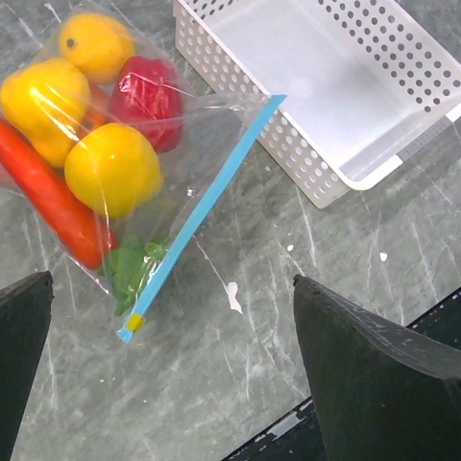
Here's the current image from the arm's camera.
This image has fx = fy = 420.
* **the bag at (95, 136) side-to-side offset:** 2.7 inches left
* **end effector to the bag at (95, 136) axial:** 7.1 inches
